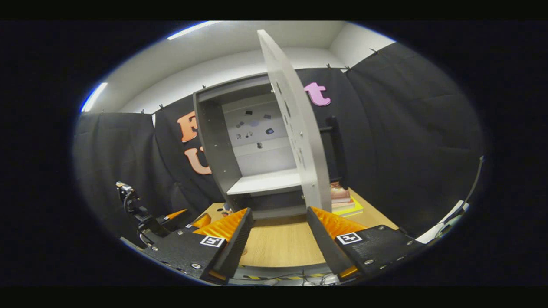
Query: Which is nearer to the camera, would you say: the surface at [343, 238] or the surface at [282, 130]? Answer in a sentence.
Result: Of the surface at [343, 238] and the surface at [282, 130], the one in front from the camera's view is the surface at [343, 238].
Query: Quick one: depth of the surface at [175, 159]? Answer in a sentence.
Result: The surface at [175, 159] is at a depth of 79.5 cm.
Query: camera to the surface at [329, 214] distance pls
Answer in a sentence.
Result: From the viewpoint of this photo, the surface at [329, 214] is 11.3 cm away.
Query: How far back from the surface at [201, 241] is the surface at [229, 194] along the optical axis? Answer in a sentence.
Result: The front-to-back separation from the surface at [201, 241] back to the surface at [229, 194] is 58.0 cm.
